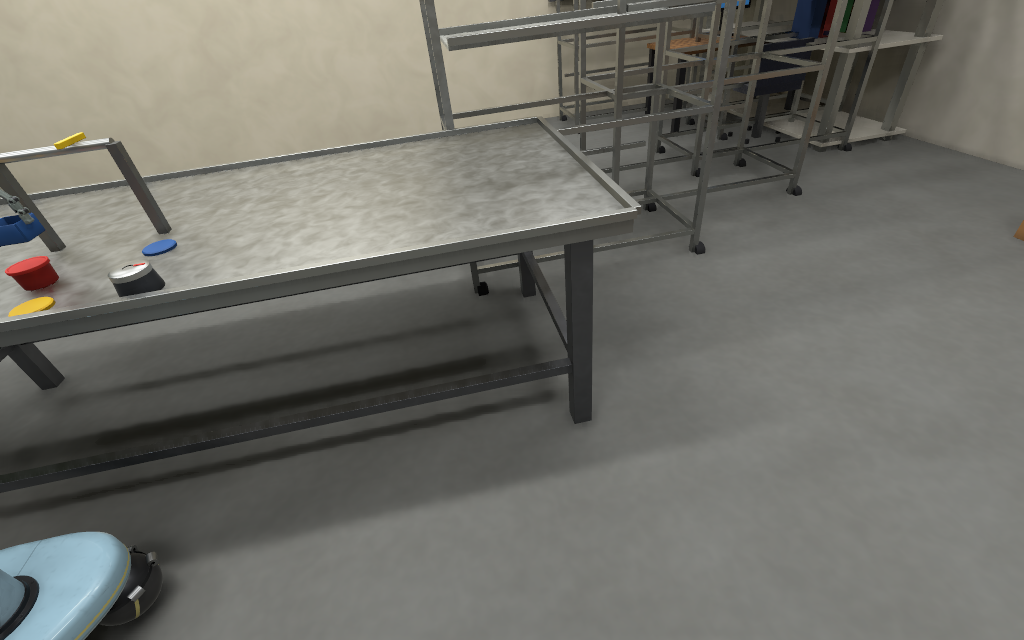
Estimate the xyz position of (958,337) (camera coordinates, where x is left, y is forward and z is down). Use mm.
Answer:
(-1899, 1971, 74)

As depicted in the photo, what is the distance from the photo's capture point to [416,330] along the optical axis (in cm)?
238.4

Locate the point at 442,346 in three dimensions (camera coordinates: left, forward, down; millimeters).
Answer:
(339, 2259, 129)

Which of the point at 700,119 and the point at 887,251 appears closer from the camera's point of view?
the point at 887,251

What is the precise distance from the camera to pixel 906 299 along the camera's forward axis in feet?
7.24

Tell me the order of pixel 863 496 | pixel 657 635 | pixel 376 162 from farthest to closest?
pixel 376 162, pixel 863 496, pixel 657 635

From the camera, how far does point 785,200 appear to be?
317.4 centimetres

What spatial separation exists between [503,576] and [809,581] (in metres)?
0.85

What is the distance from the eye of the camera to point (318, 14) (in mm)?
4581

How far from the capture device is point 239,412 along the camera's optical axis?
202.7 cm

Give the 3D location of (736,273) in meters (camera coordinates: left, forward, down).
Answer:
(-1.221, 2.520, -0.253)

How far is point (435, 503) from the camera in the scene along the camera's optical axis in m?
1.58

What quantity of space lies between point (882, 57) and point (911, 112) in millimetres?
575

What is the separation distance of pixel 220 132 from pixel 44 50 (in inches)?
58.49

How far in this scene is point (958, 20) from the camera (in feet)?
11.14

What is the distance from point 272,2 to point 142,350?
149.41 inches

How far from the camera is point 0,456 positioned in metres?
1.95

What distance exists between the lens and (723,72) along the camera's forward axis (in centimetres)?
217.5

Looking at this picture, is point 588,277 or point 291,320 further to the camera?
point 291,320

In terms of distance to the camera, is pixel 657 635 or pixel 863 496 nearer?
pixel 657 635

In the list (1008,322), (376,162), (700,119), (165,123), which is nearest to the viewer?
(376,162)

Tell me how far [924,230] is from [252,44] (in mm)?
5783

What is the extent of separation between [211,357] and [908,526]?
2.92m
